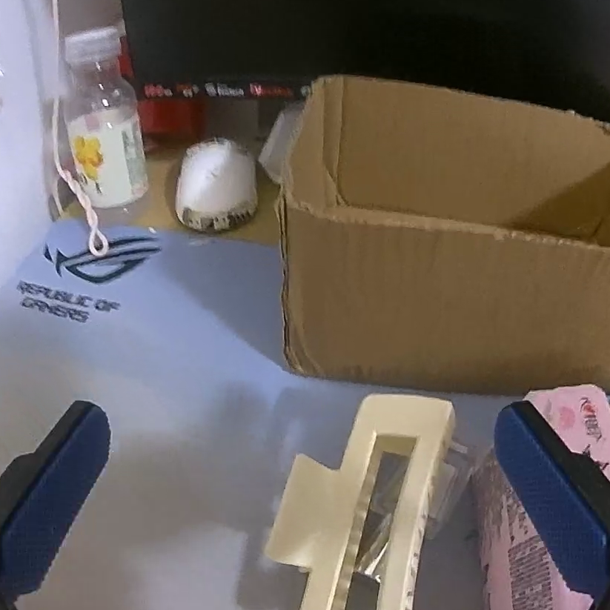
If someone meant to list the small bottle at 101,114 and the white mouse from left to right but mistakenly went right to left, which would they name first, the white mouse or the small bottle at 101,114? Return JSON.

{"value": "the white mouse"}

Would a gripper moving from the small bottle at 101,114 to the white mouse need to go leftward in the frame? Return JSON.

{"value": "no"}

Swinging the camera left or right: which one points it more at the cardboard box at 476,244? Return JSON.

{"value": "right"}

